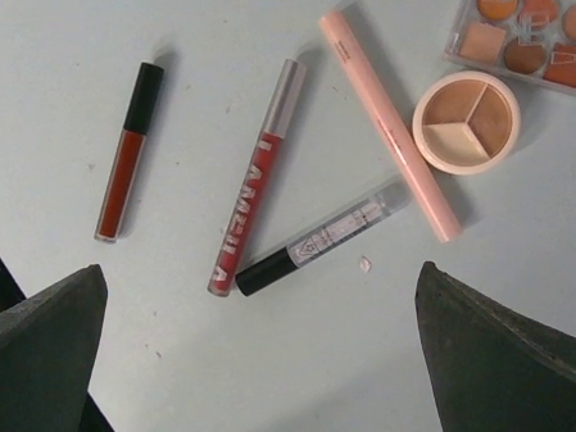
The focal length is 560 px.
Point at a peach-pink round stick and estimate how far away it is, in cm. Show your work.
Location: (373, 98)
Endpoints: (328, 15), (453, 237)
Apparent size = sqrt((453 - 328)^2 + (237 - 15)^2) = 255 px
Real size ≈ 12.8 cm
Distance from the camera = focal length * real size / apparent size = 560 * 12.8 / 255 = 28.1 cm
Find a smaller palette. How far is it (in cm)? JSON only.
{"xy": [544, 1], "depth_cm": 26.1}
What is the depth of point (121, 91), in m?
0.32
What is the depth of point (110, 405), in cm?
34.2
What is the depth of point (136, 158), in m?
0.31
